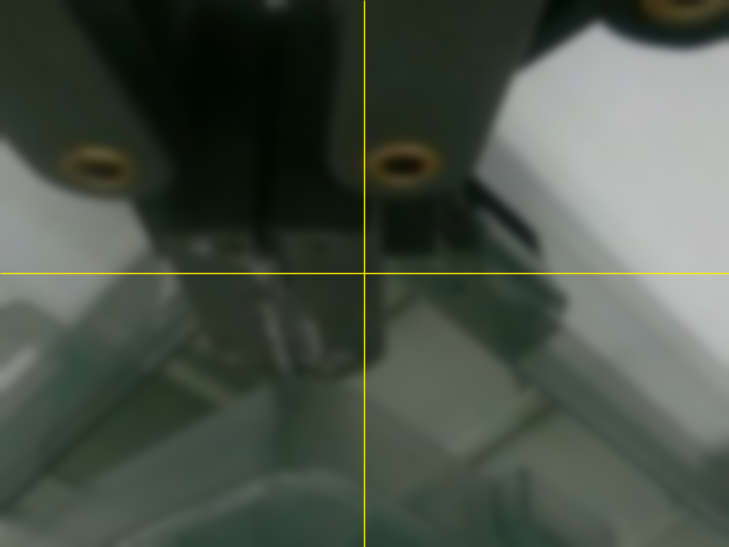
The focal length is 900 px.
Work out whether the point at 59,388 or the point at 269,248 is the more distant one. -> the point at 59,388
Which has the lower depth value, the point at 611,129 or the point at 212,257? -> the point at 212,257
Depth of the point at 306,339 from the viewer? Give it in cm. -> roughly 10.1 cm
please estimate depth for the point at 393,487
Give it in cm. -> roughly 10.2 cm
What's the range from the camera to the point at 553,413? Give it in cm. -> roughly 20.0 cm
